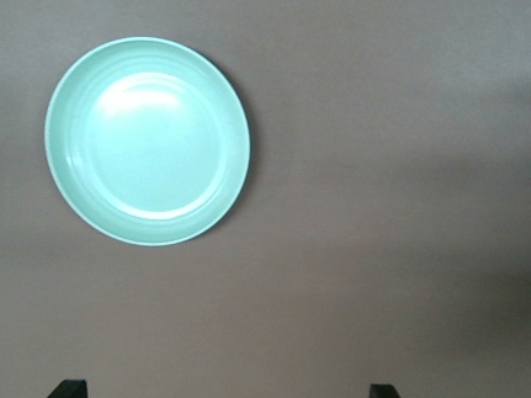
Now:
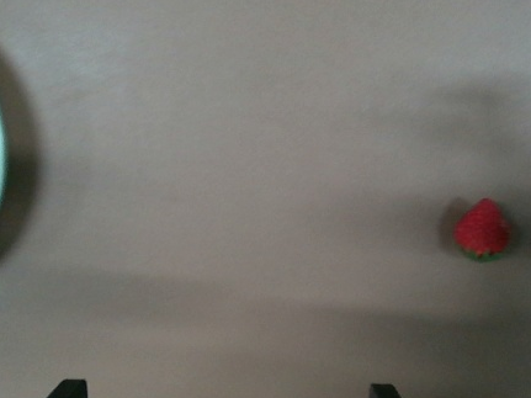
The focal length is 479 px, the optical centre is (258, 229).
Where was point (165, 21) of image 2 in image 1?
[346, 54]
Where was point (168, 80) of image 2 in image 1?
[347, 92]
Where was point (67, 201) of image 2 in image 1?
[278, 175]
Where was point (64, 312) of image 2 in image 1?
[274, 249]
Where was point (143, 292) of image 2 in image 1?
[328, 232]
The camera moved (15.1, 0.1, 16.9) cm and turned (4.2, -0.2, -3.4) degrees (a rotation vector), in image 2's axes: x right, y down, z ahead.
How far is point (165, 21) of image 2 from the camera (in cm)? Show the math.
Same point in image 1: (346, 54)
Lens distortion: small
Corrected for the turn = (346, 54) rotated by (-4.2, 0.2, 3.4) degrees = (355, 98)
Shift in x = 355 - 165 = 190 px
Pixels from centre = 355 - 258 = 97 px
Depth = (focal length * move right - pixels from centre * move ahead) / shift = (479 * 15.1 - 97 * 16.9) / 190 = (7232.9 - 1639.3) / 190 = 5593.6 / 190 = 29.4 cm
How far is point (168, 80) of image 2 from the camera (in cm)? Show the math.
Same point in image 1: (347, 92)
Lens distortion: small
Corrected for the turn = (347, 92) rotated by (-4.2, 0.2, 3.4) degrees = (354, 135)
Shift in x = 354 - 168 = 186 px
Pixels from centre = 354 - 258 = 96 px
Depth = (focal length * move right - pixels from centre * move ahead) / shift = (479 * 15.1 - 96 * 16.9) / 186 = (7232.9 - 1622.4) / 186 = 5610.5 / 186 = 30.2 cm
